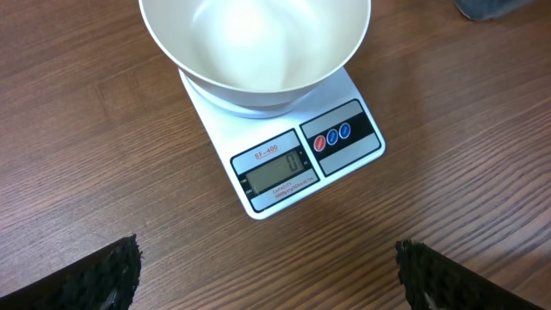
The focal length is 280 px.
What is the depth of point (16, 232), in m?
0.24
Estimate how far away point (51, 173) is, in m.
0.25
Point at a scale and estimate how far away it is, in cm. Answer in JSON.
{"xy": [294, 145], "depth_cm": 26.1}
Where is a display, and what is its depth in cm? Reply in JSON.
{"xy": [264, 176], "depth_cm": 25.3}
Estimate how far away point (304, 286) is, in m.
0.26
